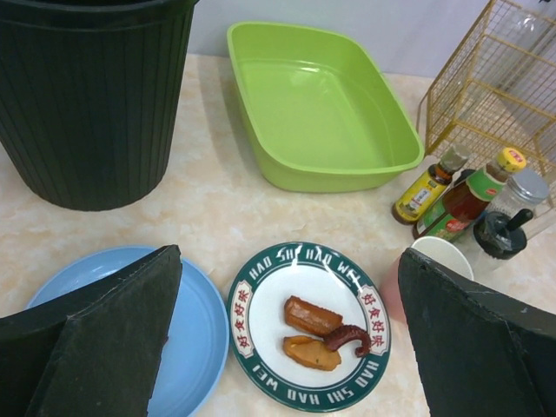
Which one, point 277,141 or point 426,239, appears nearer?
point 426,239

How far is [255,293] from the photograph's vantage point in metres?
0.45

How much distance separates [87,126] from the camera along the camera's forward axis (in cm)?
34.5

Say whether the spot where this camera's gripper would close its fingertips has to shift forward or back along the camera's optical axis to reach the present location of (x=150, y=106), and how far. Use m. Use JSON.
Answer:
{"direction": "forward", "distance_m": 0.221}

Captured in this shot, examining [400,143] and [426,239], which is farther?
[400,143]

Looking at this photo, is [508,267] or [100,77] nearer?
[100,77]

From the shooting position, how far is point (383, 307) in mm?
466

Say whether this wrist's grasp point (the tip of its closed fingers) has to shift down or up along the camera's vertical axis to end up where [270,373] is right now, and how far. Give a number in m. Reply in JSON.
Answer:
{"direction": "down", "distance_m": 0.155}

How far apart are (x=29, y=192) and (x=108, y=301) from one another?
0.45m

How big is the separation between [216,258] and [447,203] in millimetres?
319

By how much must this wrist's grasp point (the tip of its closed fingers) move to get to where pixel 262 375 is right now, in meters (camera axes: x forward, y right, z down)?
(0.239, -0.019, 0.154)

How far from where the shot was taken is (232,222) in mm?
509

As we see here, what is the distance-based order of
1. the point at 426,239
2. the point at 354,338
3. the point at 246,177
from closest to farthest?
the point at 354,338, the point at 426,239, the point at 246,177

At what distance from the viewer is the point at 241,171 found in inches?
22.28

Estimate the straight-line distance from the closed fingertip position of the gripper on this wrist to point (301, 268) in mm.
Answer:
342

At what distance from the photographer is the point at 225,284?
17.91 inches

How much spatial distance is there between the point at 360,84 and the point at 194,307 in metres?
0.53

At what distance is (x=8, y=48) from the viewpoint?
272 millimetres

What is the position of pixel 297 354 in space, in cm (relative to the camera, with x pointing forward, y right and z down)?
(40.7, 2.1, 15.9)

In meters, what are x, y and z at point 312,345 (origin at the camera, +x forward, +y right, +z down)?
(0.415, 0.038, 0.152)

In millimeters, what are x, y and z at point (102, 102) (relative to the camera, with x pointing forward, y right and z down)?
(330, -153, -92)

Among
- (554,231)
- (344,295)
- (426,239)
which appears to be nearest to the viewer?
(426,239)

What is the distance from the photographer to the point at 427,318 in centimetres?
11.5

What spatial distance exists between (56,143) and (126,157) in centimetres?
6.8

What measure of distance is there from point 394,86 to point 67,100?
2.279 feet

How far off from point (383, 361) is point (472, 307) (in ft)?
1.24

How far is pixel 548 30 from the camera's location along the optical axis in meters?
0.84
